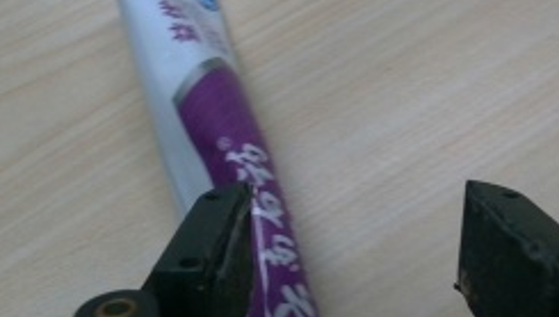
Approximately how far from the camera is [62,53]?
19.2cm

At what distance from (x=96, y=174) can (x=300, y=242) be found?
0.074 metres

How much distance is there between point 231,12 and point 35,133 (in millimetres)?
82

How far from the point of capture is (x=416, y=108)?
6.54 inches

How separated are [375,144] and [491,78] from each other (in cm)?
4.7

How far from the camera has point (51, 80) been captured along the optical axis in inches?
7.42

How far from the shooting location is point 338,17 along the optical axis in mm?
182

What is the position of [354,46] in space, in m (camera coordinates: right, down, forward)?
(0.027, -0.040, 0.177)

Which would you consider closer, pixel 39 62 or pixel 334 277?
pixel 334 277

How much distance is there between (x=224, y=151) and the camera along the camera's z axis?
0.472ft

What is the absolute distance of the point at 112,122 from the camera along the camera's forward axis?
18.0cm

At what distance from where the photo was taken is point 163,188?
166 mm

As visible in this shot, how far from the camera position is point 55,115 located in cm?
18.3

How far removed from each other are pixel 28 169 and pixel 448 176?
141 millimetres

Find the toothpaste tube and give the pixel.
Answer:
(236, 174)

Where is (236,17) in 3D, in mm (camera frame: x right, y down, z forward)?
(-16, -52, 187)

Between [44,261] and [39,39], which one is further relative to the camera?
[39,39]
